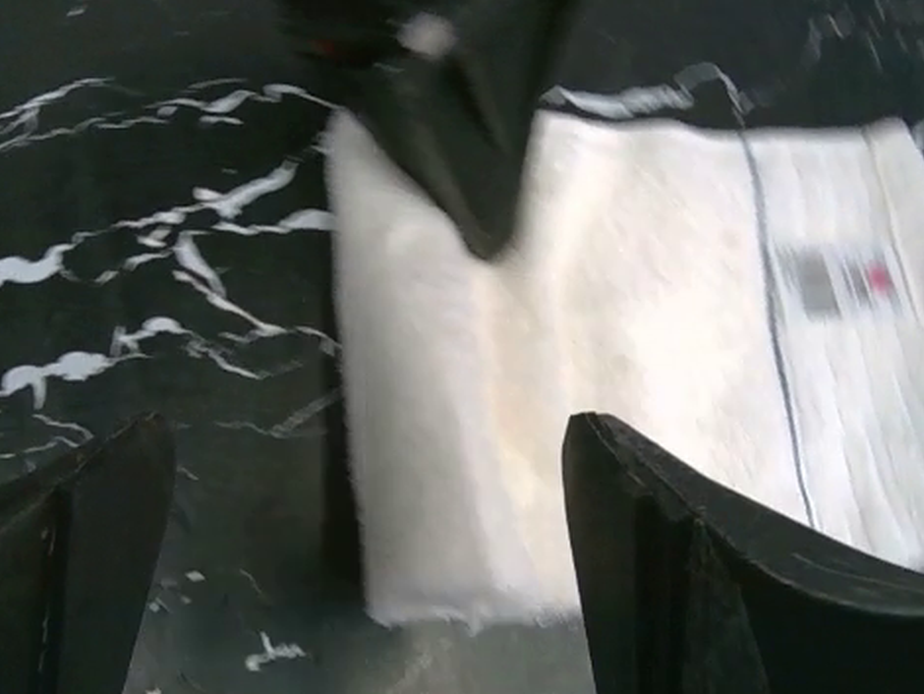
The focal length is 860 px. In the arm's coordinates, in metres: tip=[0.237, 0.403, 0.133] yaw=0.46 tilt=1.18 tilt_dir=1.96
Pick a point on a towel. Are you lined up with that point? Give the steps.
Towel: at (716, 301)
Going straight down, the gripper lands at: (315, 497)
Gap right in the picture ≈ 0.131 m
Gap up in the picture ≈ 0.064 m
Picture right, in the arm's axes = (cos(yaw), sin(yaw)) = (cos(0.46), sin(0.46)) = (0.896, 0.444)
Picture up, in the arm's axes = (-sin(yaw), cos(yaw)) = (-0.444, 0.896)
Move = gap right × picture right + gap up × picture up = 0.131 × (0.896, 0.444) + 0.064 × (-0.444, 0.896) = (0.089, 0.116) m
New position = tip + move = (0.237, 0.403) + (0.089, 0.116) = (0.326, 0.519) m
Length of the move = √(0.089² + 0.116²) = 0.146 m
Lined up (within 0.02 m)? 0.146 ≥ 0.02, so no
